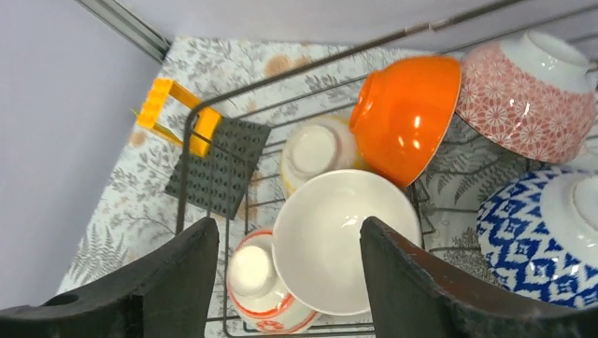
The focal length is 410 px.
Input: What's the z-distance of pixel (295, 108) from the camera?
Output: Around 50.8 cm
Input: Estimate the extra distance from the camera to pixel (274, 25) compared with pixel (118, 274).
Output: Around 43.9 cm
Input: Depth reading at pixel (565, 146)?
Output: Around 28.0 cm
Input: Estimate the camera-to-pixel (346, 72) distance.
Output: Around 49.2 cm
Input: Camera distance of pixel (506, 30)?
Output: Around 38.7 cm
